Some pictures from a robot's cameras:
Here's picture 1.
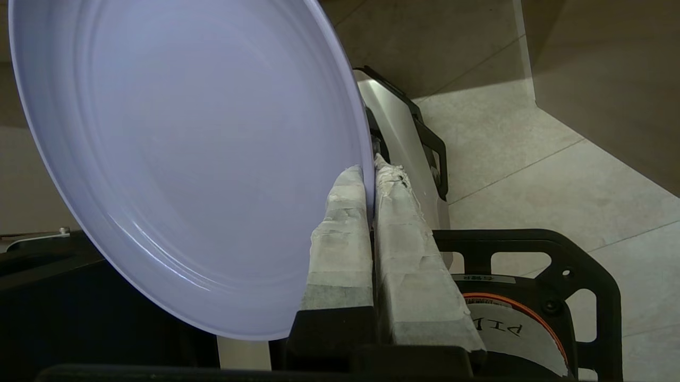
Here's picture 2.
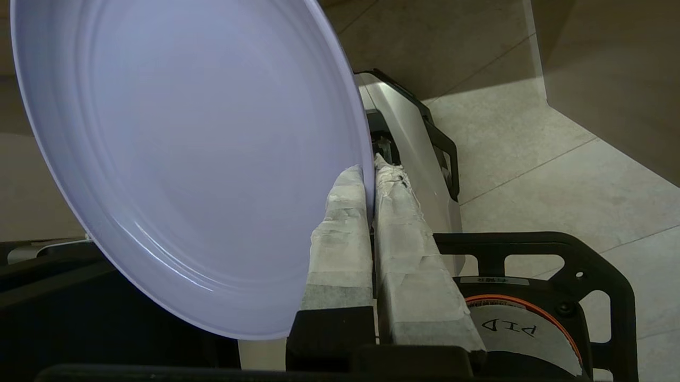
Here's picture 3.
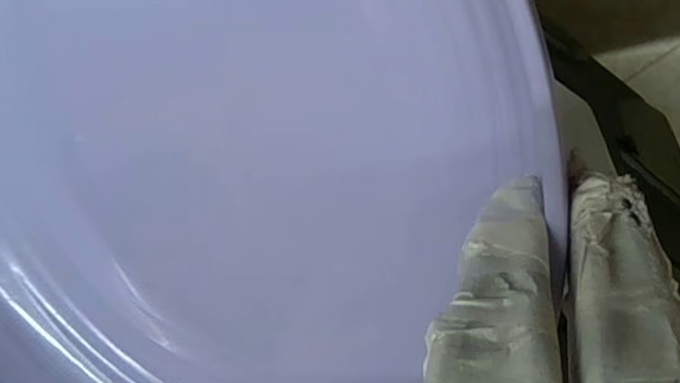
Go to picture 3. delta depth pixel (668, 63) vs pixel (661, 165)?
The gap is 5.0 inches.

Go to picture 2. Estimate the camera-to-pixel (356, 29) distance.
It's about 40.4 inches away.

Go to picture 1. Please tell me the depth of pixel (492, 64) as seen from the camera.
Maybe 37.4 inches.

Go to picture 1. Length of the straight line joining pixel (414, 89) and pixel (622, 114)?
About 26.1 inches.

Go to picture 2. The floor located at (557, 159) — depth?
I'd say 39.3 inches.

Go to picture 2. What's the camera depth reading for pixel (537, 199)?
Roughly 41.7 inches.

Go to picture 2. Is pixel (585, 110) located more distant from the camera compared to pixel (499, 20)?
no

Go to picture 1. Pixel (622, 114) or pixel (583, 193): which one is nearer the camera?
Pixel (622, 114) is nearer the lens.

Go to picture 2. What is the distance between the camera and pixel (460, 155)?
Roughly 42.5 inches.

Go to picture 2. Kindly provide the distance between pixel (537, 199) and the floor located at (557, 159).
That's roughly 5.2 inches.

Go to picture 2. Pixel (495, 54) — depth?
The depth is 37.1 inches.

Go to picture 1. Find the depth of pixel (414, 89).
Maybe 40.7 inches.

